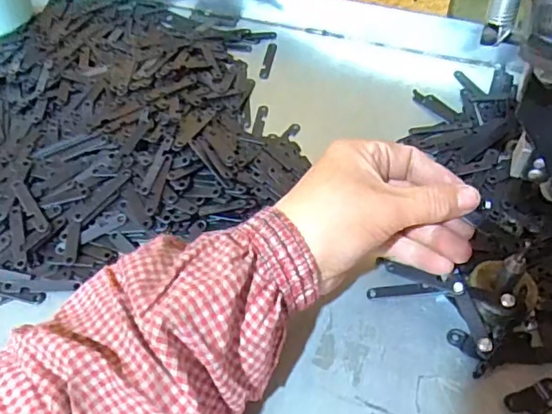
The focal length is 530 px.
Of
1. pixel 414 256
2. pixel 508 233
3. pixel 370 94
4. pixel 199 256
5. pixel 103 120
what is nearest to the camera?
pixel 199 256

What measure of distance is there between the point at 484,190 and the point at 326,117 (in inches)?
5.76

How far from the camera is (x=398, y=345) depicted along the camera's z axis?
1.064 feet

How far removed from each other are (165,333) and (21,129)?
0.296 meters

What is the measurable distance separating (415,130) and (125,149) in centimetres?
23.5

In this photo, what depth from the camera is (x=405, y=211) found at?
0.287m

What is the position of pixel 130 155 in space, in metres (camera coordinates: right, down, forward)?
(-0.109, -0.039, 0.397)

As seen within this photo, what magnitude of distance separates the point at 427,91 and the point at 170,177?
0.241 meters

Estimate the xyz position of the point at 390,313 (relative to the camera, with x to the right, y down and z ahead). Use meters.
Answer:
(0.073, 0.068, 0.338)

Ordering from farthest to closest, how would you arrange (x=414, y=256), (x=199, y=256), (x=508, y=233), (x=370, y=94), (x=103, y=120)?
1. (x=370, y=94)
2. (x=103, y=120)
3. (x=508, y=233)
4. (x=414, y=256)
5. (x=199, y=256)

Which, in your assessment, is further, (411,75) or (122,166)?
(411,75)

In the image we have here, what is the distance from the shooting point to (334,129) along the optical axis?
0.450 m

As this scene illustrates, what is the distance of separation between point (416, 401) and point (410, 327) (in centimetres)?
4.6

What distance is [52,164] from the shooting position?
0.405m

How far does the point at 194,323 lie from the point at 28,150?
26.3 cm

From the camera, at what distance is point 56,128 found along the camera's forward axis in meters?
0.433

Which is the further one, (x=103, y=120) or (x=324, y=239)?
(x=103, y=120)

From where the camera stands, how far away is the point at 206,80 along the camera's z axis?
469mm

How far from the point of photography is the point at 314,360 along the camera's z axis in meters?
0.318

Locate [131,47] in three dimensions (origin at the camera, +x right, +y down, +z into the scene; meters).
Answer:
(-0.138, -0.152, 0.507)

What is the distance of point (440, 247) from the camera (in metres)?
0.303

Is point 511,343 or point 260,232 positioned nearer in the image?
point 260,232

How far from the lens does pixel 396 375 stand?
12.31 inches
